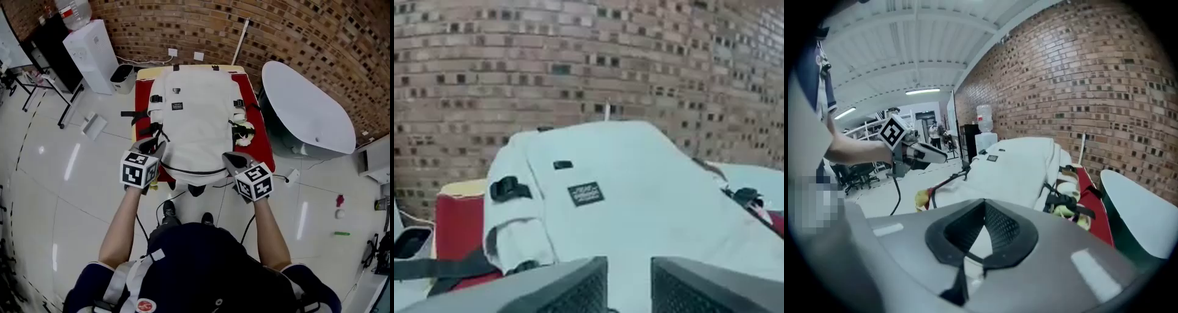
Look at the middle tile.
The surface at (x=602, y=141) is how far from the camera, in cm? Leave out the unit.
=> 36.2
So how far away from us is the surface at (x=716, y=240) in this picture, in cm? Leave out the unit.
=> 24.2
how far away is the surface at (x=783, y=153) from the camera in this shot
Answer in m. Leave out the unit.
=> 1.406
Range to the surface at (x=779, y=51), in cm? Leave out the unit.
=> 110.3
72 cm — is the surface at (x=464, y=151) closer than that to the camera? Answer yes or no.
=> no
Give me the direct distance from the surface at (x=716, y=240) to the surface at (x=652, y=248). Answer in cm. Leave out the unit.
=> 9.4
